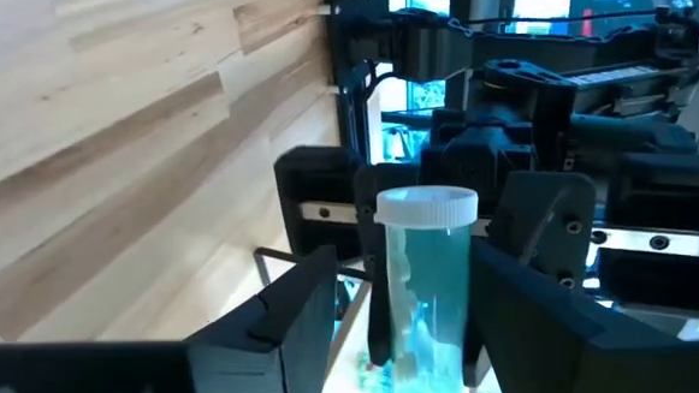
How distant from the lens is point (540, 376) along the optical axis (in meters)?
0.069

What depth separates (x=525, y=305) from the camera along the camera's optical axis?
0.073 metres

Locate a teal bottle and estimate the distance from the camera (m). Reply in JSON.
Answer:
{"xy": [424, 277], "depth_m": 0.098}

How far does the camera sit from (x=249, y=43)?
0.383 m

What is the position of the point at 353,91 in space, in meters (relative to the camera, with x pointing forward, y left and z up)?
(0.575, -0.006, 0.155)

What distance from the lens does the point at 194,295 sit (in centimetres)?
37.5

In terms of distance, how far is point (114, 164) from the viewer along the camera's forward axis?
0.279 meters

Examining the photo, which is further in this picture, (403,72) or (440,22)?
(403,72)

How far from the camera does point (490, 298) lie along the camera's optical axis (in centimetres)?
8.9

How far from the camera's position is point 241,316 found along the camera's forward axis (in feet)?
0.219

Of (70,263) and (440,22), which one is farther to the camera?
(440,22)

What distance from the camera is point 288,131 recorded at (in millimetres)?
476

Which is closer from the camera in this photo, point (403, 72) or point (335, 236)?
point (335, 236)

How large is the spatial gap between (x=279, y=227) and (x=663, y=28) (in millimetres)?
471

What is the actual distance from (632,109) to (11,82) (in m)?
0.434

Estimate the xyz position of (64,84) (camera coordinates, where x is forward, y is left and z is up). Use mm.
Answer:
(239, 170, 67)

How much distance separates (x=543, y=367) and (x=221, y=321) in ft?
0.187

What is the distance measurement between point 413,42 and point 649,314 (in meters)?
0.401
